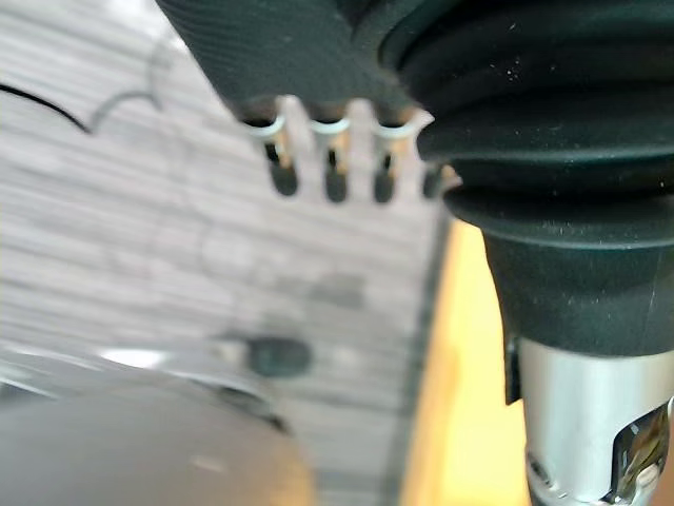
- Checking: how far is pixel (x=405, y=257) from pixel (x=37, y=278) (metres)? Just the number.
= 0.602
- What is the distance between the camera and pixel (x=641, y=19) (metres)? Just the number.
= 0.045
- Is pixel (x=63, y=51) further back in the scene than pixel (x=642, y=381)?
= yes
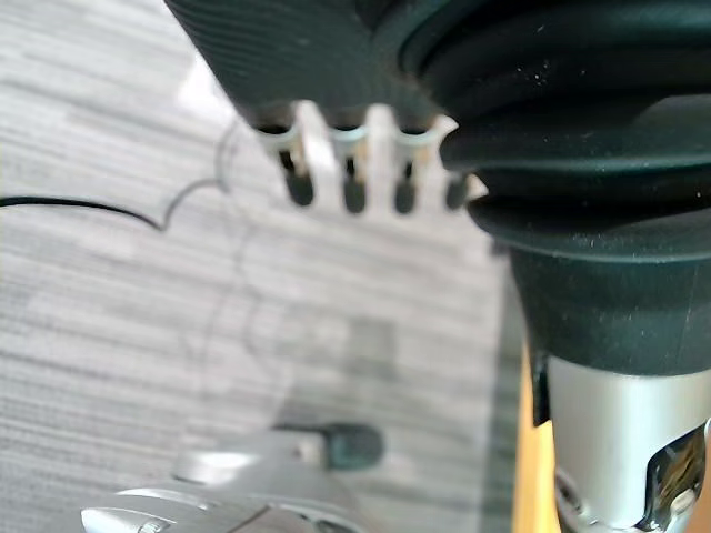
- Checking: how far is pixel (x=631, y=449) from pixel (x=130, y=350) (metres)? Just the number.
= 0.603
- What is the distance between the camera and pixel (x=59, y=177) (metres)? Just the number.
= 0.558
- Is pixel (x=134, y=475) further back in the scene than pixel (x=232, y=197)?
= no
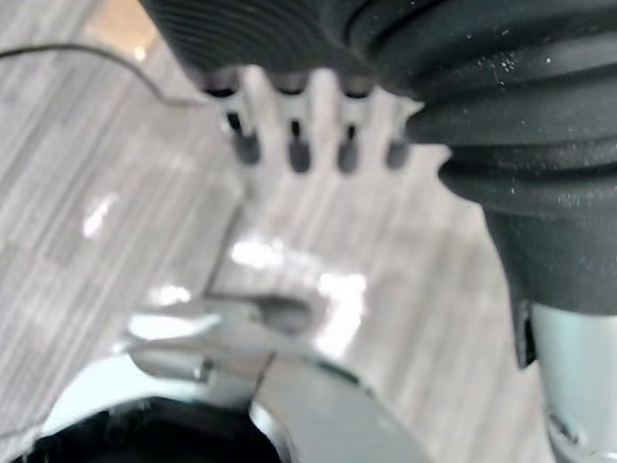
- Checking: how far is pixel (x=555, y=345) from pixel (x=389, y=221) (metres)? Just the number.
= 0.537
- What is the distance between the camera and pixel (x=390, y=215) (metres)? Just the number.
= 0.598
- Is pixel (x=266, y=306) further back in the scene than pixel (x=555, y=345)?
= yes
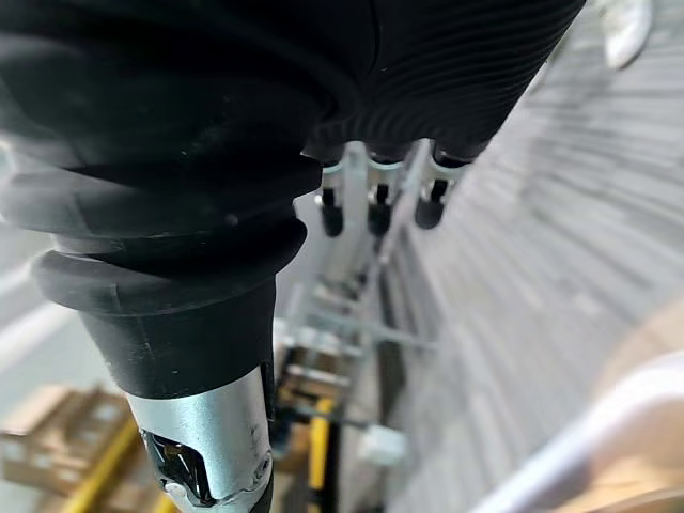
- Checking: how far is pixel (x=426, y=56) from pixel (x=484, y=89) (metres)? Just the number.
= 0.020
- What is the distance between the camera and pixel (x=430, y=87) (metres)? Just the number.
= 0.069
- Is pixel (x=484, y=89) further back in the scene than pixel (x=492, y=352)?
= no
